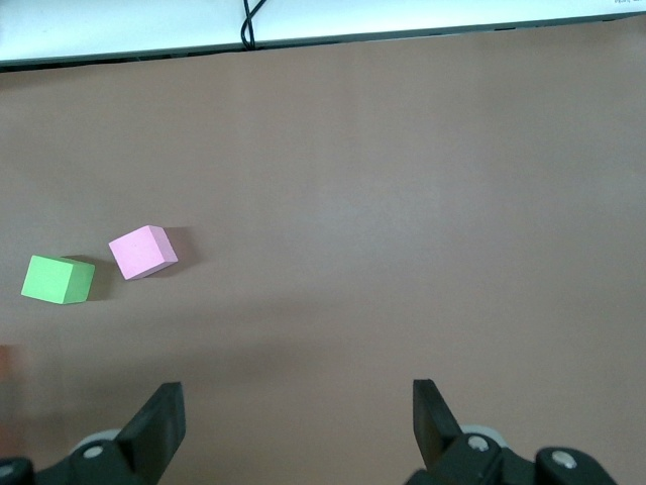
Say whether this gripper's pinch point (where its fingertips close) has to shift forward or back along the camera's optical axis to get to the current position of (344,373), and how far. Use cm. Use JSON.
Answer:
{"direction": "forward", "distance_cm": 45.5}

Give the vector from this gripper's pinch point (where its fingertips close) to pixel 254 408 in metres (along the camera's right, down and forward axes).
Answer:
(-0.100, 0.200, 0.450)

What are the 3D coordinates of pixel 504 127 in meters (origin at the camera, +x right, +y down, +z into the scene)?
(0.294, -0.191, 0.638)

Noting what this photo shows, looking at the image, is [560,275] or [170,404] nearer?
[170,404]

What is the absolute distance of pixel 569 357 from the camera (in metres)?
0.629

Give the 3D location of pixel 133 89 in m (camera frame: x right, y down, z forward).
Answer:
(-0.309, -0.250, 0.626)

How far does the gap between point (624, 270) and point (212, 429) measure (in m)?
0.714

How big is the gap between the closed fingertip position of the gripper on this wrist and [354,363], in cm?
47.8

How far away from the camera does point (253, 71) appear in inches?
24.87

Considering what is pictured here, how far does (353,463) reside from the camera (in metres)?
0.614

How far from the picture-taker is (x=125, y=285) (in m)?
0.616

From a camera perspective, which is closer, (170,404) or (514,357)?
(170,404)

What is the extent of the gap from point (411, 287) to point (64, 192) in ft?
1.886

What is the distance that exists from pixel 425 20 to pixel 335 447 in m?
0.704

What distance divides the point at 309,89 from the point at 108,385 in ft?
1.869

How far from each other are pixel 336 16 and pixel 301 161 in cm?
24.5

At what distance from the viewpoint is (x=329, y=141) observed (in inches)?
24.84

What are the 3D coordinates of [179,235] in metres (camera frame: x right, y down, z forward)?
(-0.232, -0.013, 0.620)

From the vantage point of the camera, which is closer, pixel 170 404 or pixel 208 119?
pixel 170 404

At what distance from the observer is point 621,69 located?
0.645m

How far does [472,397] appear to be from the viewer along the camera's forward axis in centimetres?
62.3

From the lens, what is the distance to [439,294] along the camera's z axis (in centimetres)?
62.7

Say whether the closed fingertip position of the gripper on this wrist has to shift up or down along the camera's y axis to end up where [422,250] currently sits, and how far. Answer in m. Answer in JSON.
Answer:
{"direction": "up", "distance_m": 0.050}

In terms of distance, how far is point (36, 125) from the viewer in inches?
24.40

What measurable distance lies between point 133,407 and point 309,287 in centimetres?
33.5
